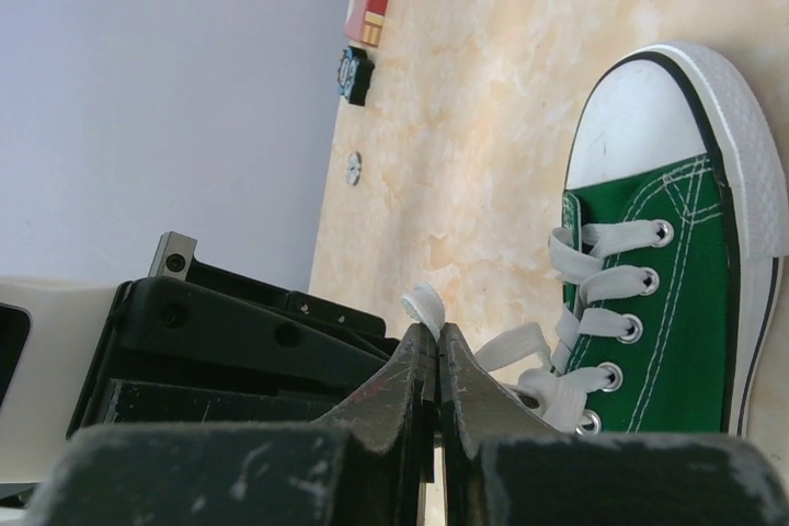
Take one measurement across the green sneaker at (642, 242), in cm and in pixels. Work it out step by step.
True size: about 8.1 cm
Opposite edges: (564, 209), (775, 300)
Size in the image = sqrt((775 - 564)^2 + (300 - 209)^2) = 230 px
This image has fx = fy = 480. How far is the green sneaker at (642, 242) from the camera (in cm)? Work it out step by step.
Distance from the camera = focal length * true size / size in the image = 480 * 8.1 / 230 = 16.9 cm
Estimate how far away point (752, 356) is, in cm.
16.6
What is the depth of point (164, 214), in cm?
62.3
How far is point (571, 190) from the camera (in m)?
0.202
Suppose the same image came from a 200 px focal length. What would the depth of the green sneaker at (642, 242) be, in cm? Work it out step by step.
Distance from the camera = focal length * true size / size in the image = 200 * 8.1 / 230 = 7.0 cm
